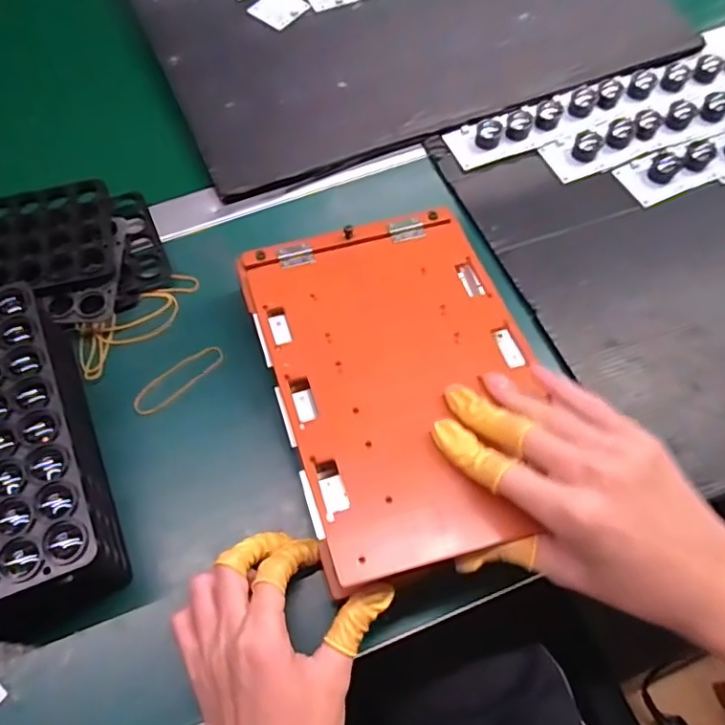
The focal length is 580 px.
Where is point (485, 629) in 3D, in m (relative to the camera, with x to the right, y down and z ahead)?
(0.100, 0.222, 0.475)

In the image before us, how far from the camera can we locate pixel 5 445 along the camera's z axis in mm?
308

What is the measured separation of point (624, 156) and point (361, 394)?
342mm

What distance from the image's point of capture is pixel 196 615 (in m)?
0.311

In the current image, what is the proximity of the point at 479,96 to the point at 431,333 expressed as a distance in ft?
0.905

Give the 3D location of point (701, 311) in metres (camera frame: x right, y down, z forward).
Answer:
(0.251, -0.035, 0.475)

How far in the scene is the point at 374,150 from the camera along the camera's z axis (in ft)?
1.748

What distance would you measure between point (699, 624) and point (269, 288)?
0.310 m

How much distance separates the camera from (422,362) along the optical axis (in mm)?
379

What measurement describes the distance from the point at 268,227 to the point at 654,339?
1.011 feet

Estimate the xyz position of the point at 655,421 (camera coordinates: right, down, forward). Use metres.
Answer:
(0.198, 0.043, 0.424)

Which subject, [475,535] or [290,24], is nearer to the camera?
[475,535]

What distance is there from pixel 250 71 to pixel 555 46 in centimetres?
28.4

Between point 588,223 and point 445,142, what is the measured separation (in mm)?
139

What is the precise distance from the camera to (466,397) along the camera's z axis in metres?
0.350

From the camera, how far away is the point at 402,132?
1.764ft

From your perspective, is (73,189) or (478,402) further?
(73,189)

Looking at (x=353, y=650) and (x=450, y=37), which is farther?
(x=450, y=37)

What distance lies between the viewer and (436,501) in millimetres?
322

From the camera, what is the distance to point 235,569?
316 mm

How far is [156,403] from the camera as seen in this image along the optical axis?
0.401m

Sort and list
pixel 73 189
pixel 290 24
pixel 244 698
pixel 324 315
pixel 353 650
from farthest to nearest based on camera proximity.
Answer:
pixel 290 24, pixel 73 189, pixel 324 315, pixel 353 650, pixel 244 698

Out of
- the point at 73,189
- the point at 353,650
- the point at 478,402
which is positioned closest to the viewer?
the point at 353,650
